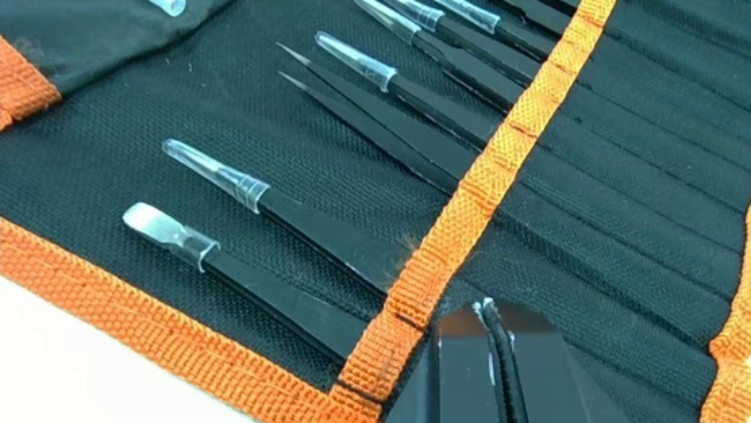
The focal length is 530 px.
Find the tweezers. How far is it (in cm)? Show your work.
Pixel: (328, 327)
Endpoints: (123, 218), (356, 344)
Span in the image = sqrt((356 - 123)^2 + (344 - 218)^2) = 265 px
Actual span: about 5.3 cm
Distance = focal length * actual span / span in the image = 530 * 5.3 / 265 = 10.6 cm
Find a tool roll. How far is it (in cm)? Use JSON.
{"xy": [616, 211], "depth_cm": 12.5}
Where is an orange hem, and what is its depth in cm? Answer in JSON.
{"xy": [29, 93], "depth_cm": 11.2}
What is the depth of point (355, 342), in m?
0.101
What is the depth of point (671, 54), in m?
0.159
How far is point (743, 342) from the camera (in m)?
0.113
